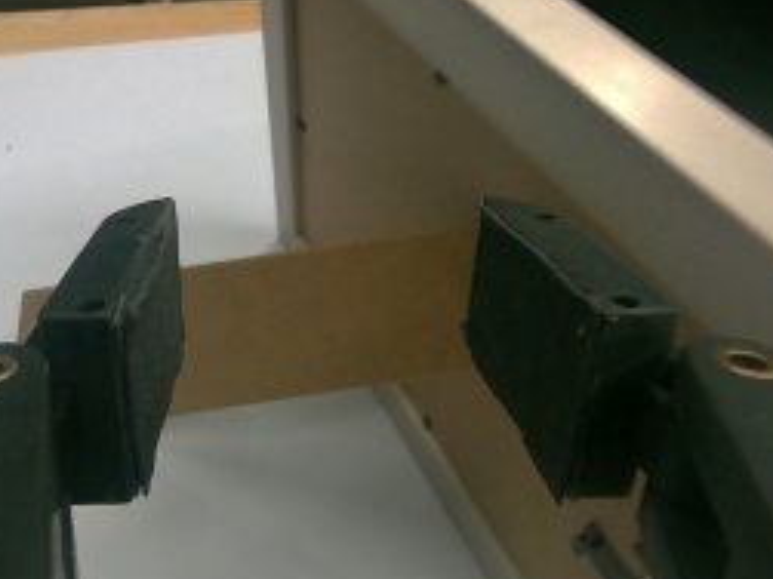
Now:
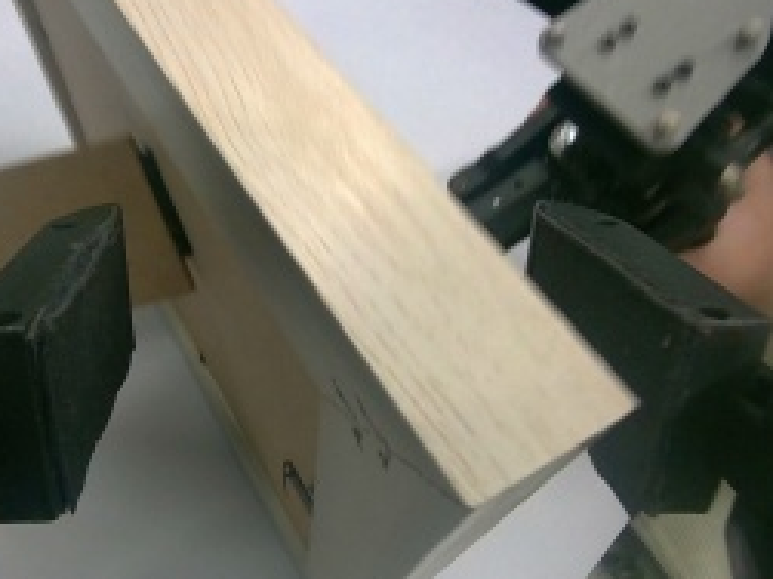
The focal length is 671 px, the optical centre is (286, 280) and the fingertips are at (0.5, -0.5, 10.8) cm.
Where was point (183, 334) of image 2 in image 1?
[406, 403]
